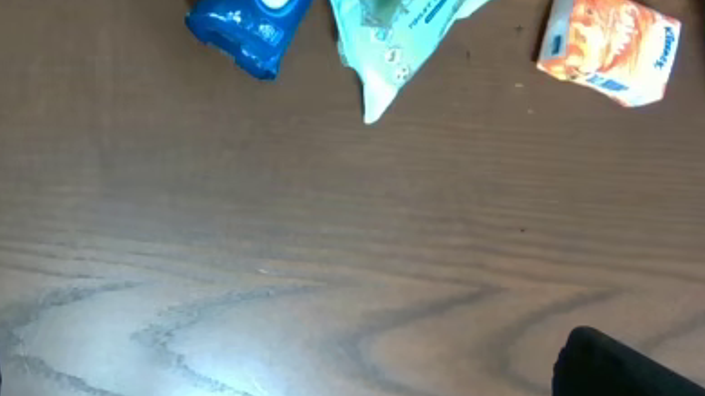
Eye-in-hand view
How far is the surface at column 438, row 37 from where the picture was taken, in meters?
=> about 0.332 m
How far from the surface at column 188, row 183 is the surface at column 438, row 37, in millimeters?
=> about 164 mm
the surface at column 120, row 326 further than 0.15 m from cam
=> yes
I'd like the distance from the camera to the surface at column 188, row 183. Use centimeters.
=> about 33.2 cm
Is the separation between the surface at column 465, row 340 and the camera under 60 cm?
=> yes
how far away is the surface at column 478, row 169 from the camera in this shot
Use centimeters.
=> about 37.9 cm
